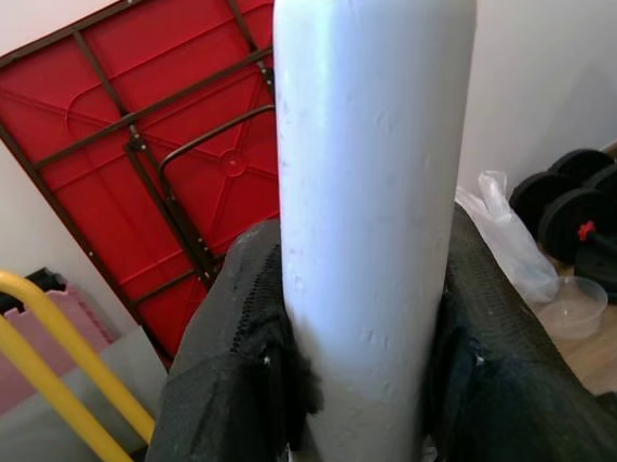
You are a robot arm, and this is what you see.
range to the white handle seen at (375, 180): 2.2 in
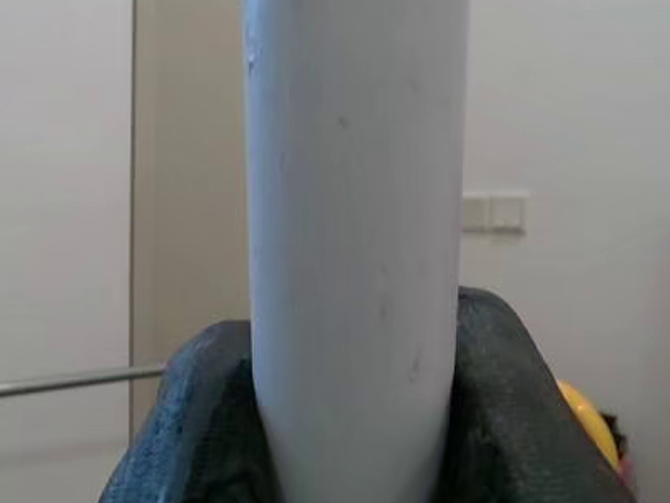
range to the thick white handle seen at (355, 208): 2.5 in
